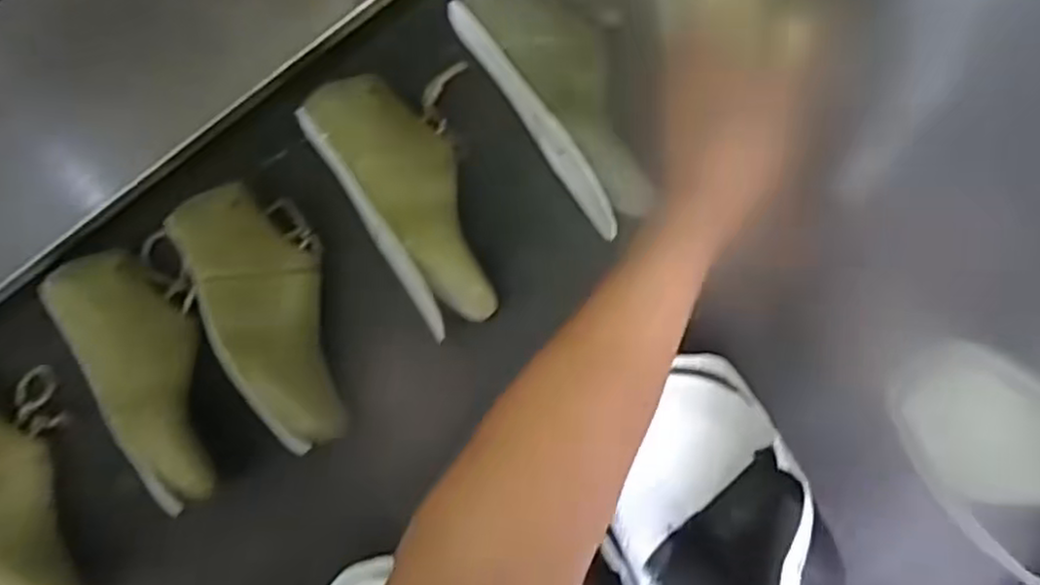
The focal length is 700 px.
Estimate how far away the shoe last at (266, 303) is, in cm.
61.4
